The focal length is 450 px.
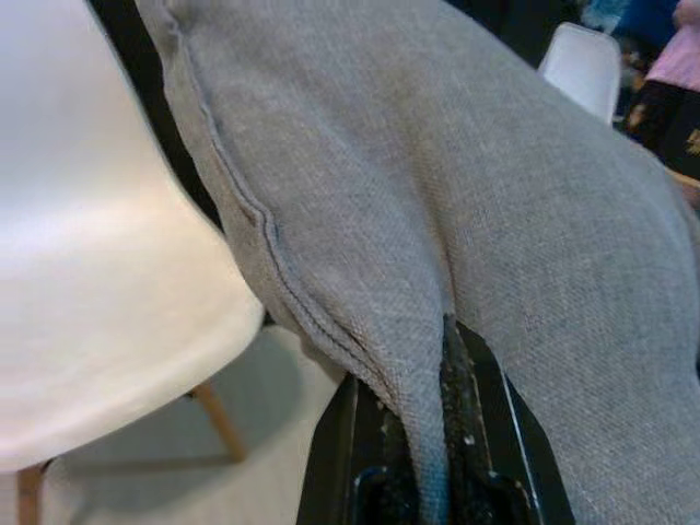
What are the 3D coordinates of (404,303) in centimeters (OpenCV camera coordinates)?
(1.0, 0.8, 8.7)

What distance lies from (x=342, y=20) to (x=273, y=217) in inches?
3.29

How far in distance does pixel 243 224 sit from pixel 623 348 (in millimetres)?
100

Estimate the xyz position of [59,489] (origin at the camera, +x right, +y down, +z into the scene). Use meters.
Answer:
(-0.526, 0.408, 0.790)

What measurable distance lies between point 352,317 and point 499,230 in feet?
0.182

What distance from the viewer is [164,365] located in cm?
52.8

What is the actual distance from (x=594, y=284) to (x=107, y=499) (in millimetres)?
946

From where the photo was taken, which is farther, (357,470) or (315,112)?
(315,112)

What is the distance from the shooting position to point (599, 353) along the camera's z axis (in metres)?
0.107

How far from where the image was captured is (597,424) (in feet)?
0.329

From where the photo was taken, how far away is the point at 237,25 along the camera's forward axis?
5.81 inches

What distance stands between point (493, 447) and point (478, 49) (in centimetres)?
13.5

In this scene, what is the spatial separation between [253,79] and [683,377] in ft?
0.480

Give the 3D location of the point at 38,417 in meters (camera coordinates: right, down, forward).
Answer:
(-0.313, 0.155, 0.439)

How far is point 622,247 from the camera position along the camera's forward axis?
12.1cm

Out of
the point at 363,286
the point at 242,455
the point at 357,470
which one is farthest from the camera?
the point at 242,455

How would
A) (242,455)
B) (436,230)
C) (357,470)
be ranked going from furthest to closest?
(242,455)
(436,230)
(357,470)

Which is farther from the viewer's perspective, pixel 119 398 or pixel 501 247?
pixel 119 398

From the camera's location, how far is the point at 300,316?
0.295 feet

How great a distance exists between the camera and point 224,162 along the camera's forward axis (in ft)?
0.402

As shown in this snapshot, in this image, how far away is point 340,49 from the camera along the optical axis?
14.3 centimetres

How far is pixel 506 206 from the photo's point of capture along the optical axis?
0.121 meters

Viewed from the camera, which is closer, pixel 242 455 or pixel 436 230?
pixel 436 230
